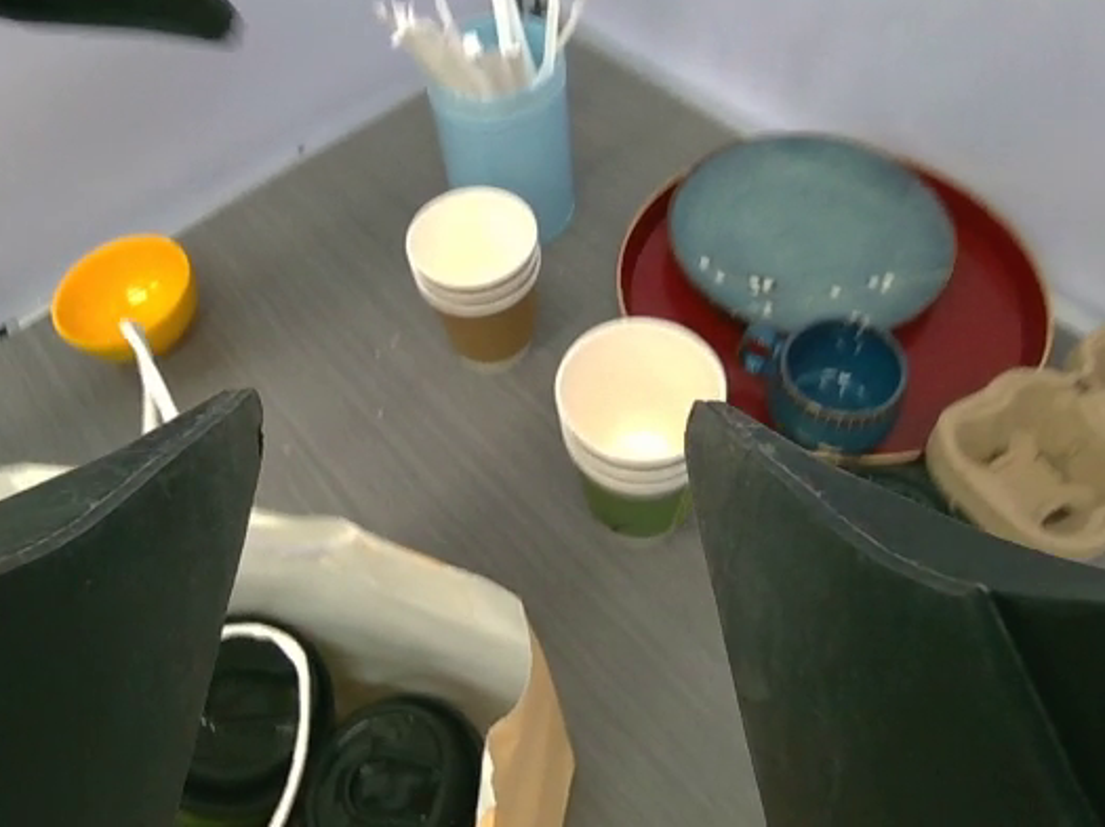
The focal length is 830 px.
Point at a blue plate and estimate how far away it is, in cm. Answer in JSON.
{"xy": [798, 228], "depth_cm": 65.2}
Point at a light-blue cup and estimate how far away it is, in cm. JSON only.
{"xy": [508, 142], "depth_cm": 60.3}
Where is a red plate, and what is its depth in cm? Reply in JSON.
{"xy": [990, 323], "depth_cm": 59.0}
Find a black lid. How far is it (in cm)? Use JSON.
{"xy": [400, 764], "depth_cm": 34.5}
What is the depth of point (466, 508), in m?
0.558
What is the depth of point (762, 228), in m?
0.656
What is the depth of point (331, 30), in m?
0.816
